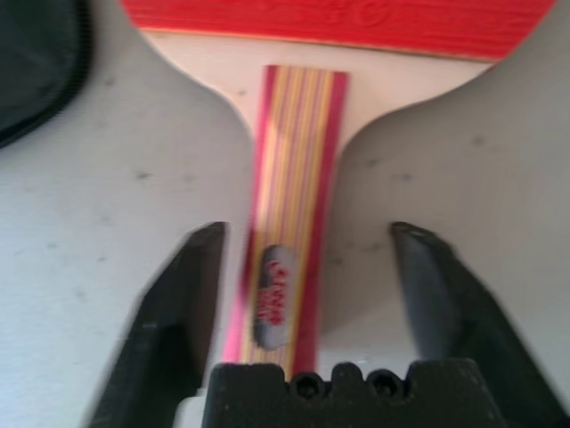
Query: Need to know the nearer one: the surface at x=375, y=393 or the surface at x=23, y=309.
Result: Closer: the surface at x=375, y=393
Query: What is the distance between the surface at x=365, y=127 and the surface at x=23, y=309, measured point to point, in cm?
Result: Around 17 cm.
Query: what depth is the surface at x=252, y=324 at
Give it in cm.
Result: Roughly 12 cm.
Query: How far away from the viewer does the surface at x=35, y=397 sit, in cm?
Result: It's roughly 17 cm from the lens.
